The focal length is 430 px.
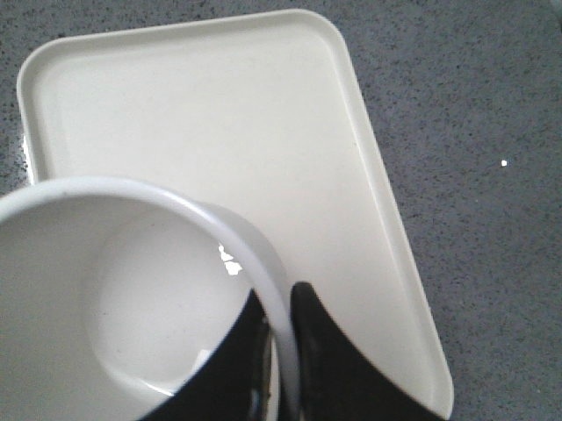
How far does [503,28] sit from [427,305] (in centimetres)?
24.1

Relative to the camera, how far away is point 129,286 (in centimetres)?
16.6

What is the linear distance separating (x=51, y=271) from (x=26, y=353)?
2.5 centimetres

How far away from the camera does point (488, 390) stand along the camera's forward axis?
0.301m

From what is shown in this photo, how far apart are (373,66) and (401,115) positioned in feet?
0.142

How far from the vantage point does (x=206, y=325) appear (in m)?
0.169

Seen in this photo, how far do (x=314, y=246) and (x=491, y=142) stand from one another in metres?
0.166

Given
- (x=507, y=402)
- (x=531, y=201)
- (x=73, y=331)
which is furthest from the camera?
(x=531, y=201)

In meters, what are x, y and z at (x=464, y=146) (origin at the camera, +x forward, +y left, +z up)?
(0.333, -0.143, 0.042)

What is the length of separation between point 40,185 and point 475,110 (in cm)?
32.8

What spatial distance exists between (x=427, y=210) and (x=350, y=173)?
0.064m

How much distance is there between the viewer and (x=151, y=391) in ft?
0.533

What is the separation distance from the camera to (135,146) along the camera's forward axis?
28.2 cm

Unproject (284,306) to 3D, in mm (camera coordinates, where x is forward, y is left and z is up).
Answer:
(99, -1, -24)

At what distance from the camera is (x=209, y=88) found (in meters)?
0.300

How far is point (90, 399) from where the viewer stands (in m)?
0.144

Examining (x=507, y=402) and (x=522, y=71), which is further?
(x=522, y=71)

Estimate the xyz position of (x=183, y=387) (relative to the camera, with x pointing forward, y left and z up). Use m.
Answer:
(0.070, 0.015, -0.030)

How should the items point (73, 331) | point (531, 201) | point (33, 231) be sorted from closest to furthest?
1. point (33, 231)
2. point (73, 331)
3. point (531, 201)

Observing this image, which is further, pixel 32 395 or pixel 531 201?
pixel 531 201

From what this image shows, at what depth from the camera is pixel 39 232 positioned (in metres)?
0.119

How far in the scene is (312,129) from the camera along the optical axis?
30.8cm

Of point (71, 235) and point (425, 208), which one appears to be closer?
point (71, 235)
